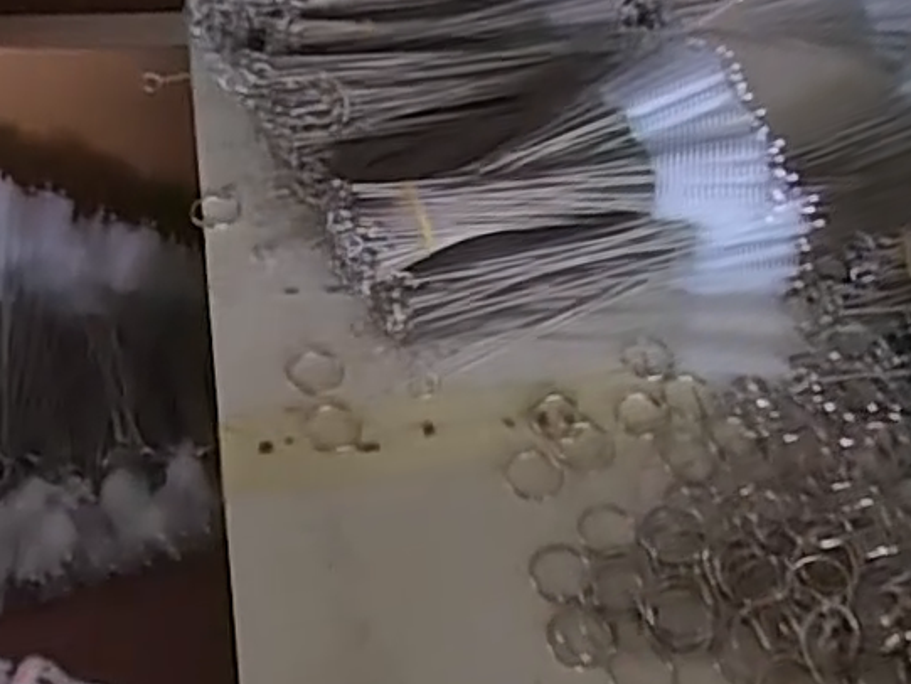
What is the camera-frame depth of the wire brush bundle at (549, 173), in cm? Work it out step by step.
Edge pixels: (381, 264), (750, 96)
Physical size across the line of sight: about 19.3 cm
Apparent size = sqrt((750 - 381)^2 + (264 - 96)^2) = 405 px
Focal length: about 1080 px
Depth = focal length * physical size / apparent size = 1080 * 19.3 / 405 = 51.5 cm
